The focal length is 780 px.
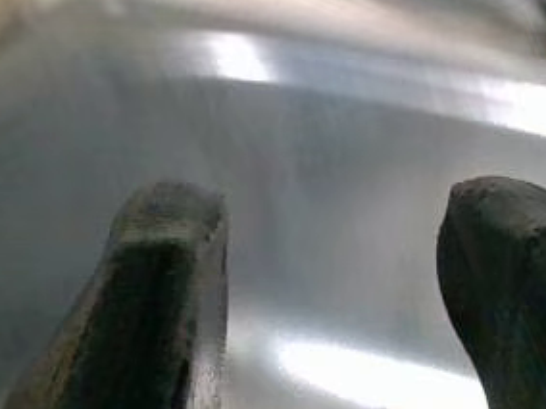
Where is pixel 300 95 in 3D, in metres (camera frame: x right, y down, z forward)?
(0.012, -0.047, 0.329)

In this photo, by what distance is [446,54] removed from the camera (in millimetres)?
335

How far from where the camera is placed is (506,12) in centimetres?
36.0

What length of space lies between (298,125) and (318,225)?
0.051 meters

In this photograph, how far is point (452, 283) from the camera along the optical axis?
0.100m

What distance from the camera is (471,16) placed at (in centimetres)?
36.6

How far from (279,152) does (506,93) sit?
3.98 inches

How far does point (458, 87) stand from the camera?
1.054ft

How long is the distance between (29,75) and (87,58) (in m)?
0.025

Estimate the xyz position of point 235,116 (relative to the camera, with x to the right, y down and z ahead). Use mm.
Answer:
(-17, -39, 339)

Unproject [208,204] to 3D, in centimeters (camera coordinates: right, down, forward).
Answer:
(-0.8, 0.0, 9.1)

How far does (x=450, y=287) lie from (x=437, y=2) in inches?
11.74

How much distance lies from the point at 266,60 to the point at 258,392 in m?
0.168

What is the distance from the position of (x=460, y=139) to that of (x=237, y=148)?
0.098m

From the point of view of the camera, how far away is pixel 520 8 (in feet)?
1.173

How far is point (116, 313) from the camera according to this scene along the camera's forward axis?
0.221 feet

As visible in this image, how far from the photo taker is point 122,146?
340 mm

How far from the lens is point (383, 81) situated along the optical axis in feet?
1.067
